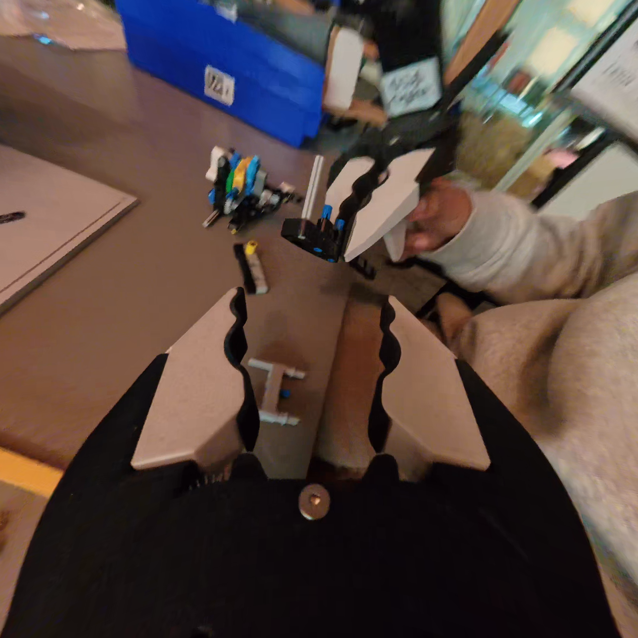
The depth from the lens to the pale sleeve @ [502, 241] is 10.8 inches.
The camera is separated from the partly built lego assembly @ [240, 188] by 9.3 inches.
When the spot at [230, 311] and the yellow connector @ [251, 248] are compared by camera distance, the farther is the yellow connector @ [251, 248].
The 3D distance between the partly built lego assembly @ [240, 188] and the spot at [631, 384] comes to 11.7 inches.
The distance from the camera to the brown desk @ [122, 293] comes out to 7.0 inches.
